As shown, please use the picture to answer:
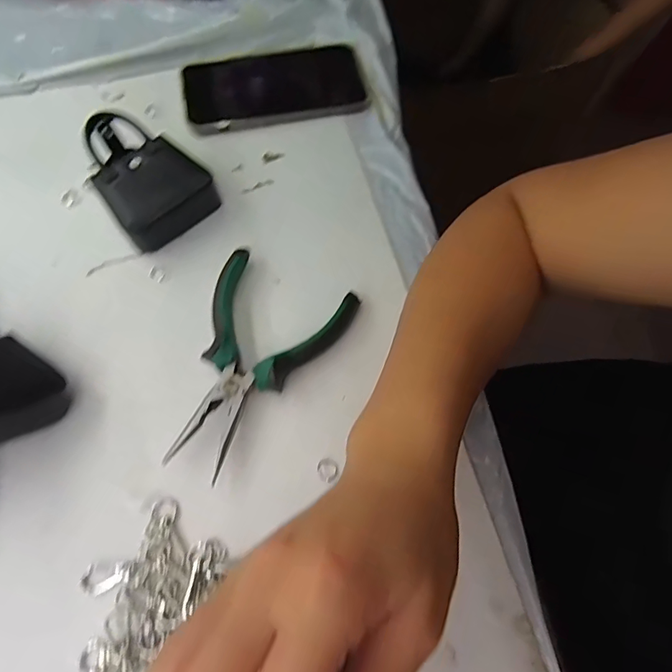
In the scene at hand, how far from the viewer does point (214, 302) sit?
321mm

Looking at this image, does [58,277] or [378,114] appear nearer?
[58,277]

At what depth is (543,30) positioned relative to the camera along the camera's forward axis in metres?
1.02

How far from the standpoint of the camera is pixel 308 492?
27.8cm

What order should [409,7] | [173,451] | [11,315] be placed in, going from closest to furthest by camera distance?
1. [173,451]
2. [11,315]
3. [409,7]

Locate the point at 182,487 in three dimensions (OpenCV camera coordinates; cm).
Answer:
(-9.4, 9.2, 27.8)

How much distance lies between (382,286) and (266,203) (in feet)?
0.39

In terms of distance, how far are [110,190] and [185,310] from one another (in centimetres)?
10.6

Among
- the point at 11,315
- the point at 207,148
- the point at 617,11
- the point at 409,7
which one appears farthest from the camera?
the point at 409,7

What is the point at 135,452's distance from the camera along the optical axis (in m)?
0.28

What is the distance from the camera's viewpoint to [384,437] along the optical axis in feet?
0.66

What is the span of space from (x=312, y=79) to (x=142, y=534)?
0.39 meters

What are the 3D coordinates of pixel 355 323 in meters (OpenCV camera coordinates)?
(0.014, -0.008, 0.319)

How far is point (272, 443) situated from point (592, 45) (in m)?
1.07

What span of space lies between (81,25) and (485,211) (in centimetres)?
45.4

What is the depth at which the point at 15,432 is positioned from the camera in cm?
26.9

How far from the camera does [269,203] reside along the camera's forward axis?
1.198ft

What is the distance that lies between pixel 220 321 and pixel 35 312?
0.14 metres

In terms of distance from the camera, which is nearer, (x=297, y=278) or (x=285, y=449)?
(x=285, y=449)

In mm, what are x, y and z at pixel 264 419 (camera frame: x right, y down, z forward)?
(-46, 54, 295)

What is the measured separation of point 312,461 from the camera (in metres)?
0.29

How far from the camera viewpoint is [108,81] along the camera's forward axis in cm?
42.4

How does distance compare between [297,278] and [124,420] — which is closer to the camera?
[124,420]
